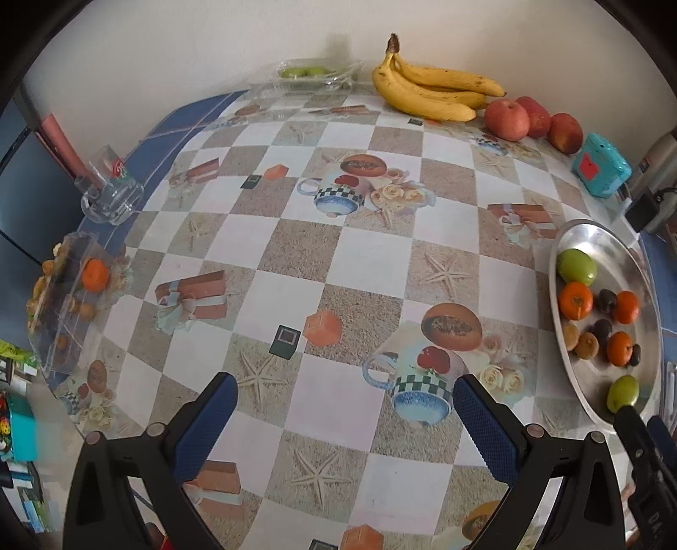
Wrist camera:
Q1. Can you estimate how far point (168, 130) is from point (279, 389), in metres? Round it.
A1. 0.59

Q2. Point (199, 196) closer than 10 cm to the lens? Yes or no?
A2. no

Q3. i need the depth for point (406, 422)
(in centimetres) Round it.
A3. 17

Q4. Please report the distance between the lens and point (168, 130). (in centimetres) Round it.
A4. 39

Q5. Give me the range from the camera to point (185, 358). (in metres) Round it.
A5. 0.20

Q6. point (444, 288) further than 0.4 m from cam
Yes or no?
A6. no

